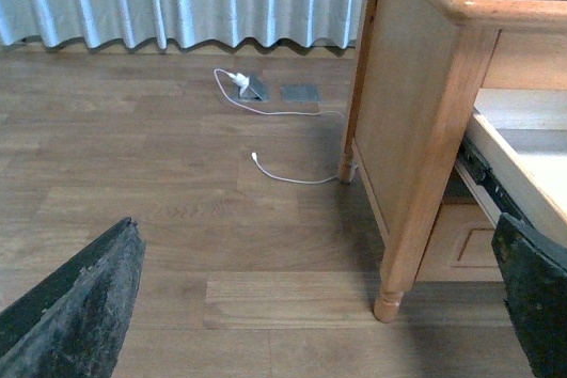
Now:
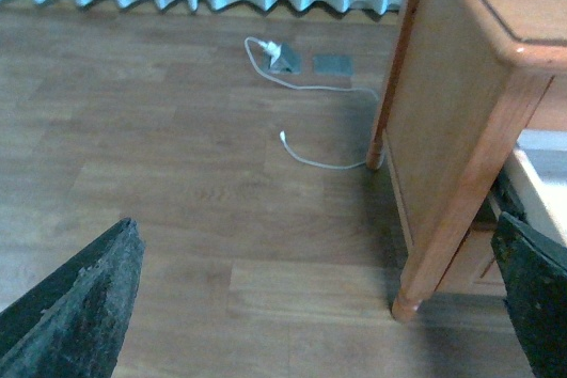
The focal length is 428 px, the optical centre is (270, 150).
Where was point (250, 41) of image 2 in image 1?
[219, 71]
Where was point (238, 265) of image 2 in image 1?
[214, 278]
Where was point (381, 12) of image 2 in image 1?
[343, 47]
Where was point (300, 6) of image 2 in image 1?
[266, 43]
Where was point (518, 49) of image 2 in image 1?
[466, 2]
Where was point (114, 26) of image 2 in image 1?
[84, 65]
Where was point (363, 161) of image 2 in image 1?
[335, 175]
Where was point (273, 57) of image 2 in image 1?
[242, 87]
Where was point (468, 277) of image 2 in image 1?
[445, 260]
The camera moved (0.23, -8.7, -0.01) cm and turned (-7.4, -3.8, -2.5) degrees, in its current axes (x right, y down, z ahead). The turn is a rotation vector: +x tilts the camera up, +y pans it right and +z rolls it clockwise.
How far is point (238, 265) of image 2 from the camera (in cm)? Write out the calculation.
Match in image 1: (214, 278)
Lens distortion: small
Corrected for the turn = (214, 278) rotated by (7.4, 3.8, 2.5) degrees = (240, 217)
Parallax in y = 217 - 265 = -48 px
Pixels from centre = 217 - 150 = 67 px
Depth = (focal length * move down - pixels from centre * move ahead) / parallax = (428 * (-8.7) - 67 * (-0.01)) / (-48) = (-3723.6 - (-0.67)) / (-48) = -3722.93 / (-48) = 77.6 cm
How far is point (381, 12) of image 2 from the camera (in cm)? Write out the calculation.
Match in image 1: (343, 47)
Lens distortion: small
Corrected for the turn = (343, 47) rotated by (7.4, 3.8, 2.5) degrees = (382, -12)
Parallax in y = -12 - 12 = -24 px
Pixels from centre = -12 - 150 = -162 px
Depth = (focal length * move down - pixels from centre * move ahead) / parallax = (428 * (-8.7) - (-162) * (-0.01)) / (-24) = (-3723.6 - 1.62) / (-24) = -3725.22 / (-24) = 155.2 cm
